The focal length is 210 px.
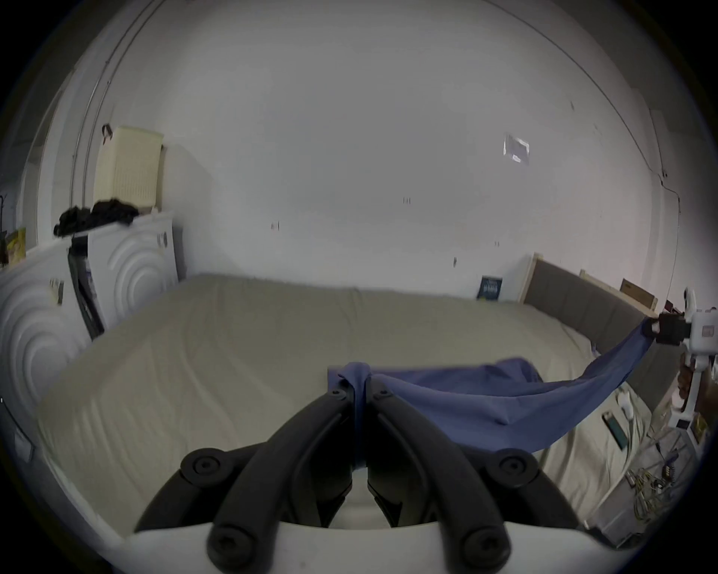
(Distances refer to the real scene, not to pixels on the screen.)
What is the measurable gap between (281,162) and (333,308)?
29.92 inches

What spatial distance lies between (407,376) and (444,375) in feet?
0.331

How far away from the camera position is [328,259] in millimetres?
1072

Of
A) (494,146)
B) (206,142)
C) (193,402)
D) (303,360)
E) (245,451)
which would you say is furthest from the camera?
(494,146)

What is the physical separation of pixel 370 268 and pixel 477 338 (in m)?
0.628

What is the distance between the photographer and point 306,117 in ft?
2.648

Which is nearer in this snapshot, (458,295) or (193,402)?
(193,402)

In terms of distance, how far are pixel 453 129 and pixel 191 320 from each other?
4.746 ft

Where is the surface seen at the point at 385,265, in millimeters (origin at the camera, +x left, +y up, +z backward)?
(-136, 115, -1103)

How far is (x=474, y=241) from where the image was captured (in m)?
1.085

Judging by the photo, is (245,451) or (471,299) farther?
(471,299)

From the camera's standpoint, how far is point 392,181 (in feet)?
3.127

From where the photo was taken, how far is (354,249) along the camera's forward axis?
106.4cm

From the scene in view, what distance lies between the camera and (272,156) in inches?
34.19

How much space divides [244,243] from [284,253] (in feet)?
0.775

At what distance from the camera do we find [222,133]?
0.784 m

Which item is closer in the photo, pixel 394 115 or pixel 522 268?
pixel 394 115

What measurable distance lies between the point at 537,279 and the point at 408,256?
2.840ft

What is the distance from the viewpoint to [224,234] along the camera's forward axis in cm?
99.0

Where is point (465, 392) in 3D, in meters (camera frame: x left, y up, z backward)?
(-0.254, -0.250, -0.427)

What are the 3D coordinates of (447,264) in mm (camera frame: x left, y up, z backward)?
(-496, 134, -1121)

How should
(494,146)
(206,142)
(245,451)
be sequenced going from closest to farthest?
(245,451) < (206,142) < (494,146)

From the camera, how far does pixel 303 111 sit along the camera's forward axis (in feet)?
2.605
